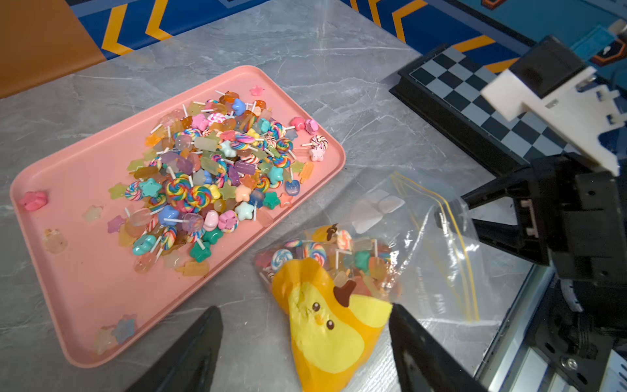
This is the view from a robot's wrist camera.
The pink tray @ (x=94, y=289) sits 273 mm from the gripper's fingertips.
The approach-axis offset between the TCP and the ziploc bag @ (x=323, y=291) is 84 mm.
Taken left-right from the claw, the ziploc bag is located 16 mm right.
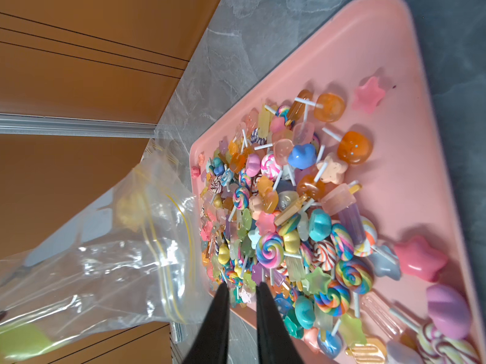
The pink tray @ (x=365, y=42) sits 173 mm from the gripper's fingertips.
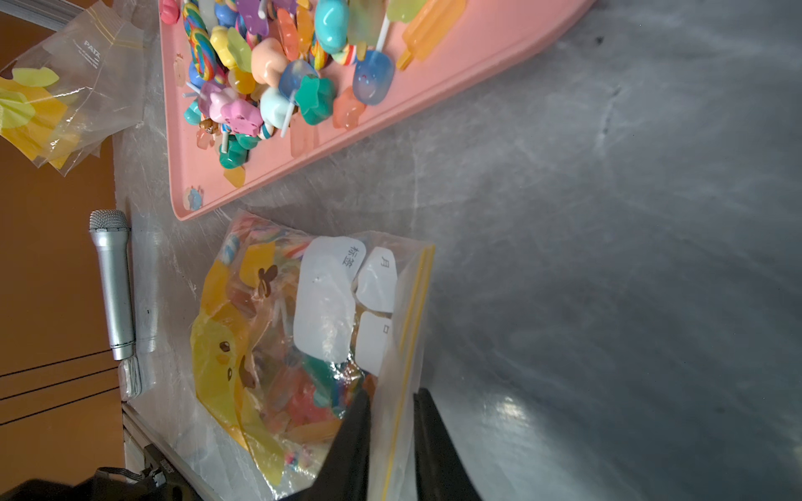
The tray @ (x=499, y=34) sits 129 mm from the gripper's fingertips.
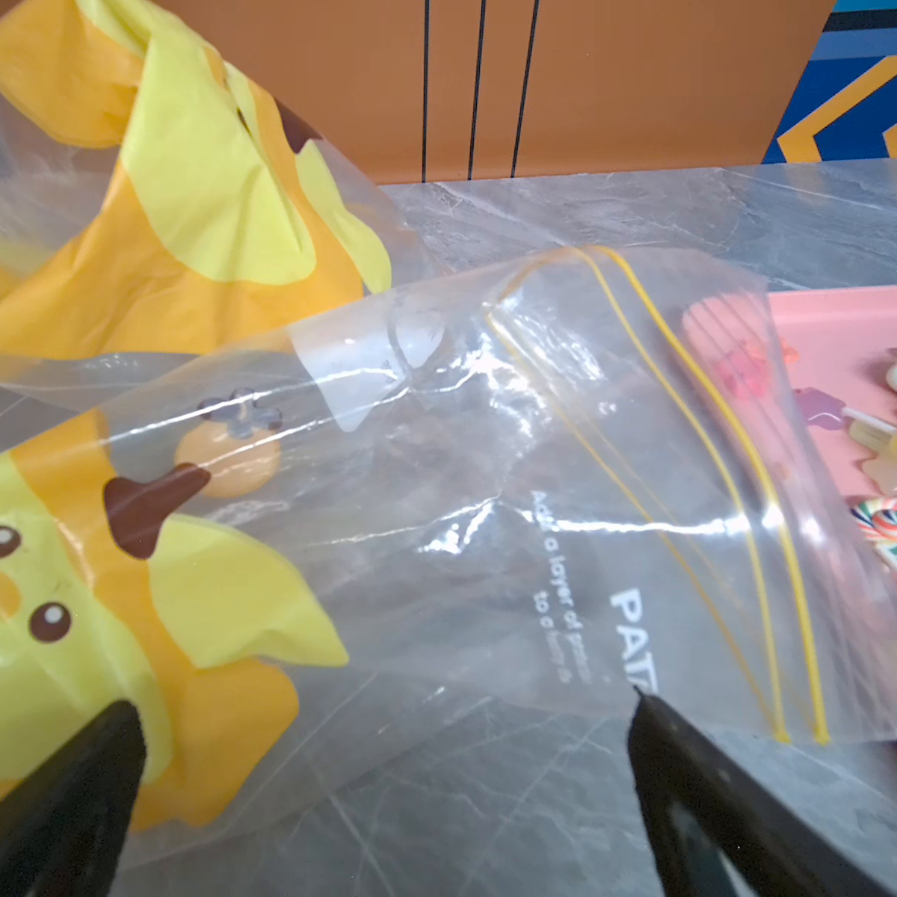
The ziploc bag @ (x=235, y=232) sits 103 mm from the gripper's fingertips.
